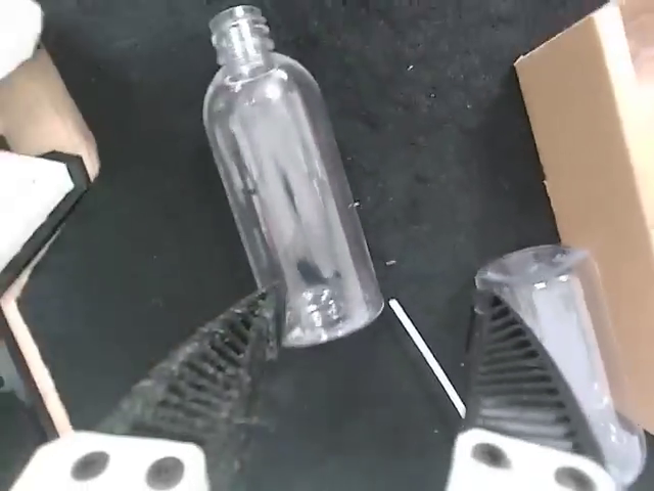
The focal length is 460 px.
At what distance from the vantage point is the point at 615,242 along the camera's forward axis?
15.6cm

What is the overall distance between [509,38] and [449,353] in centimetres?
13.0

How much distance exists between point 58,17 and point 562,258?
8.13 inches

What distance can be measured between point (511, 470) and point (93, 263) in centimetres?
16.3

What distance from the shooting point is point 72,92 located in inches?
6.89

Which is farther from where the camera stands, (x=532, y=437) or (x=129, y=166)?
(x=129, y=166)

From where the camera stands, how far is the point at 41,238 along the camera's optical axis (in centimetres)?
17.8

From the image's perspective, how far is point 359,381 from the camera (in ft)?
0.635

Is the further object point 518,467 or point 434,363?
point 434,363

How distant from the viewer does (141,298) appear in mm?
184

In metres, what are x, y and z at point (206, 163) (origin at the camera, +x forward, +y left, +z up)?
(0.181, 0.045, 0.030)

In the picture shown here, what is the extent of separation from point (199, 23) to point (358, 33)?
0.060m

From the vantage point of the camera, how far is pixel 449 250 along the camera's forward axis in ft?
0.628

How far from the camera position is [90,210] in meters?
0.180

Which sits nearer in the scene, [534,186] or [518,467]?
[518,467]

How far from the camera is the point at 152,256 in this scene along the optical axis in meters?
0.183

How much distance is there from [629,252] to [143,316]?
175 millimetres

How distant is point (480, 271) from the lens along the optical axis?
0.190m

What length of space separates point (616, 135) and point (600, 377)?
0.087m

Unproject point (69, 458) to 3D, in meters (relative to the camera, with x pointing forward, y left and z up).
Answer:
(0.074, 0.040, -0.035)

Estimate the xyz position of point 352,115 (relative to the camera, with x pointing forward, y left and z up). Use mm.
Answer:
(183, -12, 49)
